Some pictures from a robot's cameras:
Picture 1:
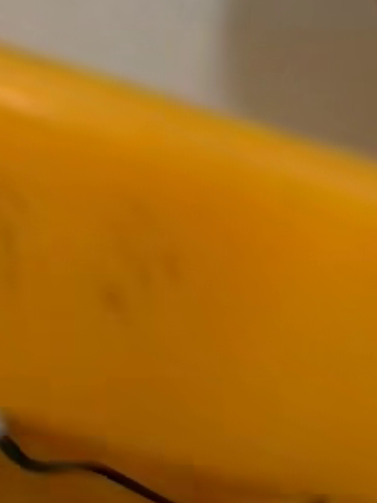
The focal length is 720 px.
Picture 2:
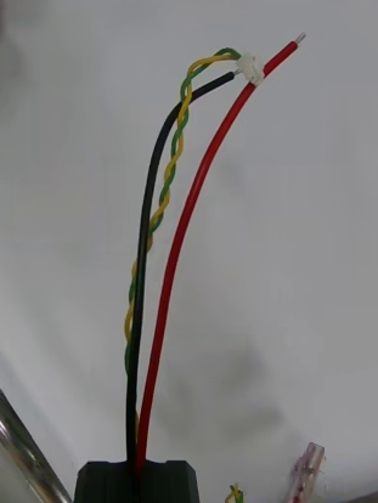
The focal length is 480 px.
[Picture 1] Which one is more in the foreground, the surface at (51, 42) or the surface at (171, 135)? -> The surface at (171, 135)
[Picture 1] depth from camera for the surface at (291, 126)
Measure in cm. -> 10.2 cm
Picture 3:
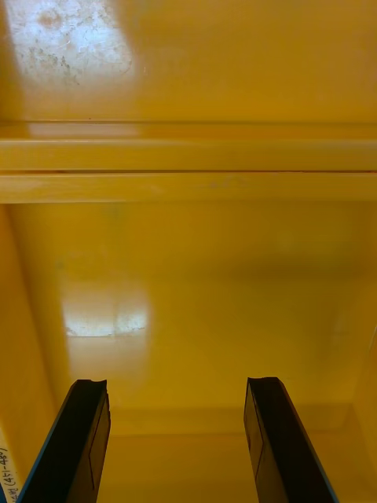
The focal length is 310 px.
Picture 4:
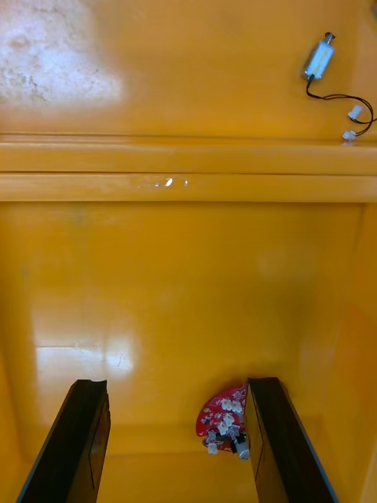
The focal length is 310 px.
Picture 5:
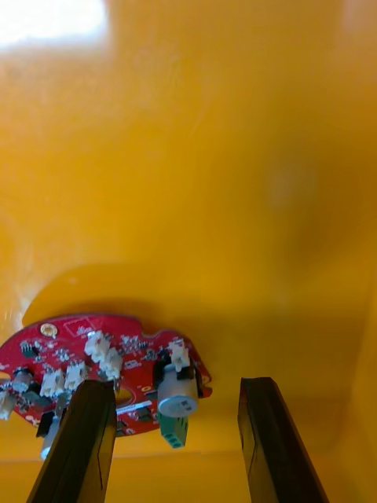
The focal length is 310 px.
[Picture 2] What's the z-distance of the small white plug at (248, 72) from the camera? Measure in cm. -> 14.6 cm
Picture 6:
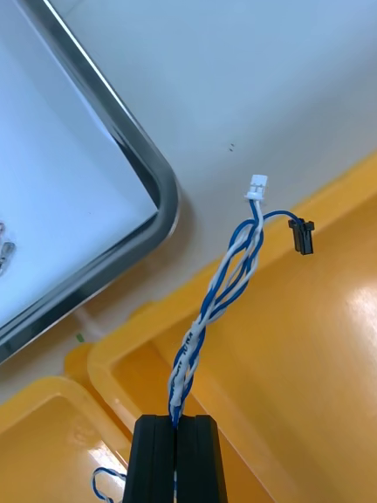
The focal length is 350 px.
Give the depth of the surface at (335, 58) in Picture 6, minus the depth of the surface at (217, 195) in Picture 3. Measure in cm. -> 6.7 cm
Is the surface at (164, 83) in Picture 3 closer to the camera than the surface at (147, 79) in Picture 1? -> No
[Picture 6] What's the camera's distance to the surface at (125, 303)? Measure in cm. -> 27.2 cm
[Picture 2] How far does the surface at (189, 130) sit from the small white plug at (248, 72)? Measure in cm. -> 2.5 cm
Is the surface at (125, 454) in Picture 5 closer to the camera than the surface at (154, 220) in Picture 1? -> No
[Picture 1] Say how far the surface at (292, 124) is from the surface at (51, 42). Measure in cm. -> 3.5 cm
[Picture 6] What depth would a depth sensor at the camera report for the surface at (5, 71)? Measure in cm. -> 24.5 cm
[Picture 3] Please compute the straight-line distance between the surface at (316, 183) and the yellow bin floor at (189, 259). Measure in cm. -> 11.5 cm
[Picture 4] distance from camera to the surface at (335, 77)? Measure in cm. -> 21.3 cm
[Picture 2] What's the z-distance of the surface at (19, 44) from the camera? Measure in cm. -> 14.4 cm
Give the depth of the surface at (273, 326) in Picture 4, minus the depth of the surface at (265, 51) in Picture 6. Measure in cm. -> 4.7 cm
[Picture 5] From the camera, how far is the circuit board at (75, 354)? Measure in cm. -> 12.6 cm
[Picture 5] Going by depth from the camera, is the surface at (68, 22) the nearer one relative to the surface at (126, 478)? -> Yes
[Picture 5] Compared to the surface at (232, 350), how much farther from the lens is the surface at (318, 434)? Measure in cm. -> 2.3 cm
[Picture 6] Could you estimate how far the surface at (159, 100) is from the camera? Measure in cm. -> 23.9 cm
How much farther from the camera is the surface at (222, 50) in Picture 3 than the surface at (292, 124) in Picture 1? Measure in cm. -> 8.4 cm
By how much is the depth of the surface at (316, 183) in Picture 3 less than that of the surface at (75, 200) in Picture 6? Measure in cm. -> 10.2 cm
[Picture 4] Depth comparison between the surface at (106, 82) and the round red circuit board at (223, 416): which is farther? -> The round red circuit board at (223, 416)
